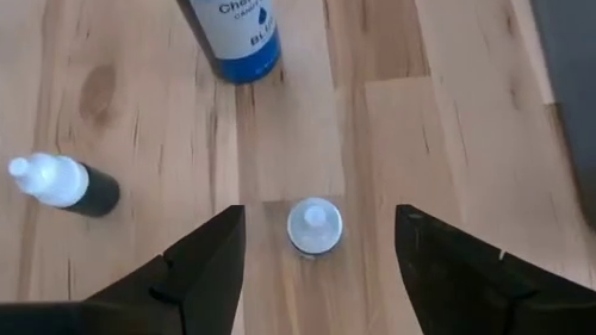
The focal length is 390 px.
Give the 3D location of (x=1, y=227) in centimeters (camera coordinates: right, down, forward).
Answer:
(-12.8, 2.6, 16.3)

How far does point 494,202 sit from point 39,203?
0.625ft

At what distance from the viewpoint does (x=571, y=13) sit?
6.94 inches

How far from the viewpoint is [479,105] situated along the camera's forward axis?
0.547 ft

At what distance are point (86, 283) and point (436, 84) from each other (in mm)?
170

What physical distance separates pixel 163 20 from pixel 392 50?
0.369ft

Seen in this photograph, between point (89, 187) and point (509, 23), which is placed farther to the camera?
point (509, 23)

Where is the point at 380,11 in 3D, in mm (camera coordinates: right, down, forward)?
(39, -75, 182)

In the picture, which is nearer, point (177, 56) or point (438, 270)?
point (438, 270)

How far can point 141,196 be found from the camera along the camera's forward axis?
16.3 centimetres

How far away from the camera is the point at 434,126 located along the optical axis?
165 millimetres

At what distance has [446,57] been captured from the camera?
0.570ft

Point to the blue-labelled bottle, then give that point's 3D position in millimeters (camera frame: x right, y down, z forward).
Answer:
(224, 2), at (-24, -53, 122)

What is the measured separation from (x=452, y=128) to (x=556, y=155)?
0.042 meters

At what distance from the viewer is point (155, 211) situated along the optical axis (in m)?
0.161

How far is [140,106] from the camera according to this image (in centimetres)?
17.5

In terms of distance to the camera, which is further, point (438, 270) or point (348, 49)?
point (348, 49)

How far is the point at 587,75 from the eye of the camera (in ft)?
0.550
